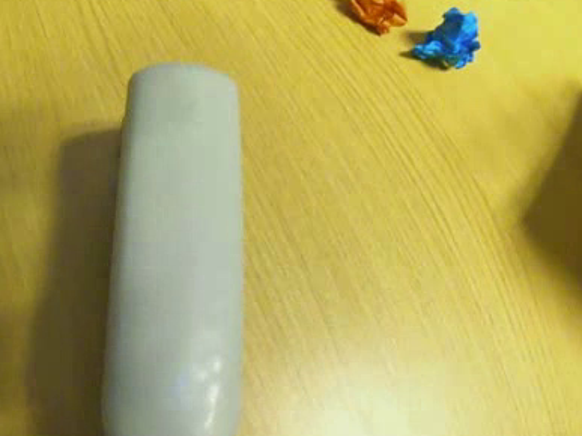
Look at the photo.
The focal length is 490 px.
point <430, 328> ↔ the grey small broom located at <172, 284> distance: 0.12 meters
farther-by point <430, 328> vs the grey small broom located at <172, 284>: 0.07 meters
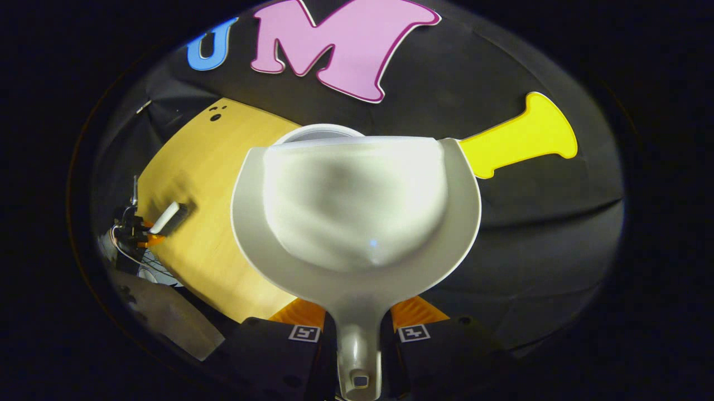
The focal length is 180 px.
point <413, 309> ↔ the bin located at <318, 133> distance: 0.33 meters
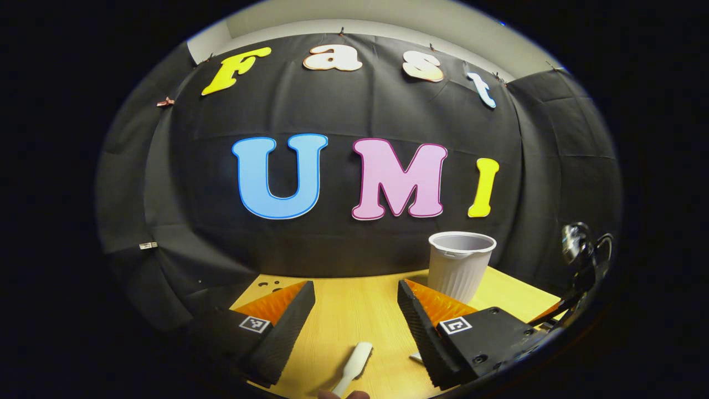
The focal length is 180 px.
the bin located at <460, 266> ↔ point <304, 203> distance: 0.48 meters
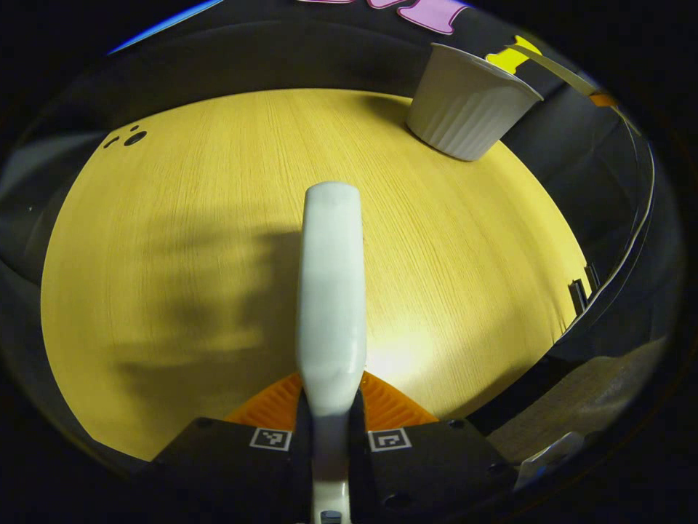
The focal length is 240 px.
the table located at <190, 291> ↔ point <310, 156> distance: 0.19 meters
